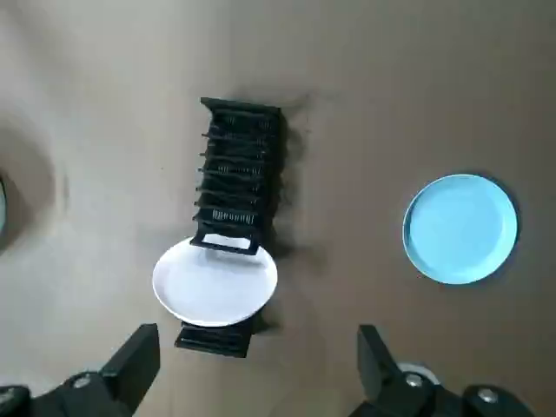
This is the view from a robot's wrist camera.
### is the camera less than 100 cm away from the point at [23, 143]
Yep.

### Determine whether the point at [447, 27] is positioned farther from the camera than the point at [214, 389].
Nope.

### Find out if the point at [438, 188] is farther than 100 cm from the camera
Nope.

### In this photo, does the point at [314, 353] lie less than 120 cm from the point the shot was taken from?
Yep.

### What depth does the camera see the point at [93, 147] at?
58.6 cm.

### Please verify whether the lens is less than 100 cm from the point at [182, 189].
Yep.

